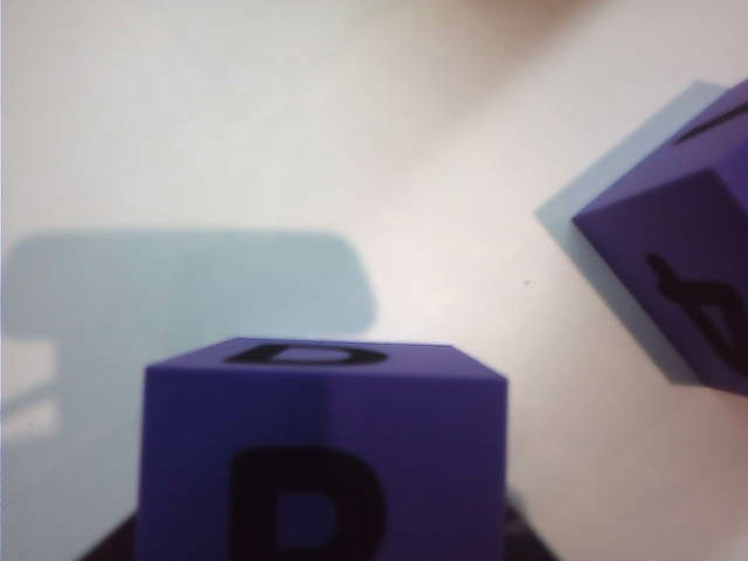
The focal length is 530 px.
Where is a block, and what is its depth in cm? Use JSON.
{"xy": [289, 450], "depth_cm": 7.1}
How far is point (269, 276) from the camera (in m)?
0.124
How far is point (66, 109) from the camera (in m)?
0.123
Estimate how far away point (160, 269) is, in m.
0.123
